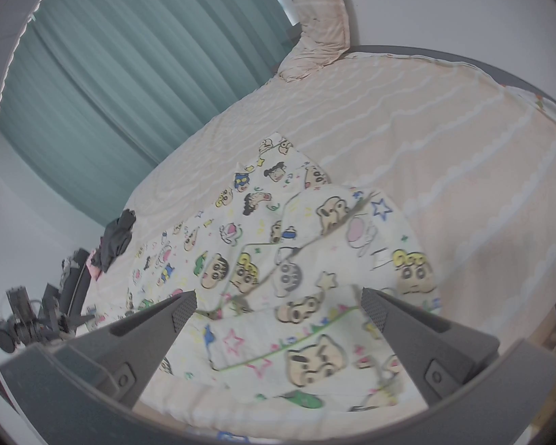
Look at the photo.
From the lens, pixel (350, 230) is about 192mm away.
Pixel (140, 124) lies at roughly 1168mm from the camera.
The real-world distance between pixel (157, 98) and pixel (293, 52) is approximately 1157mm.
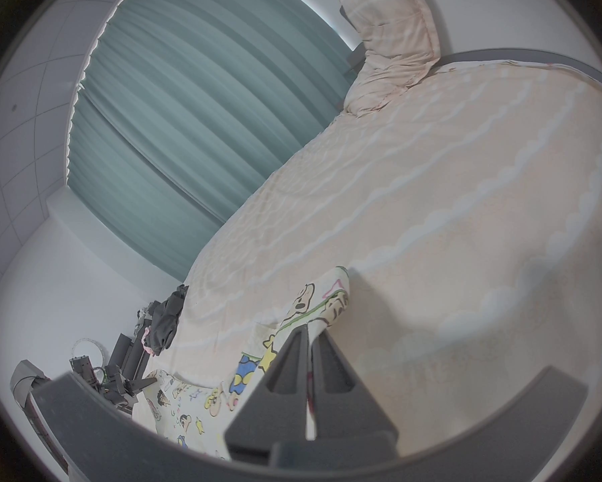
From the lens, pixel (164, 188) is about 1364mm away.
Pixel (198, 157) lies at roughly 1216mm from the camera.
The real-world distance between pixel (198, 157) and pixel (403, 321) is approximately 1623mm.
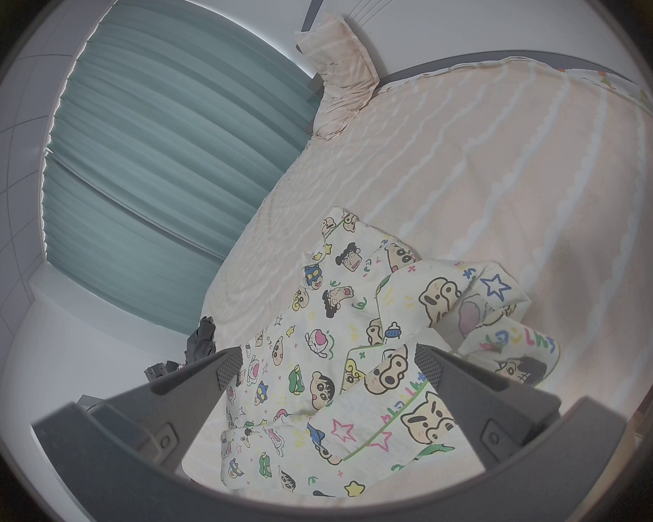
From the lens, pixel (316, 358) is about 245mm away.
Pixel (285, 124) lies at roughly 1188mm from the camera.
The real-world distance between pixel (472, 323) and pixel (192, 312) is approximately 2594mm.
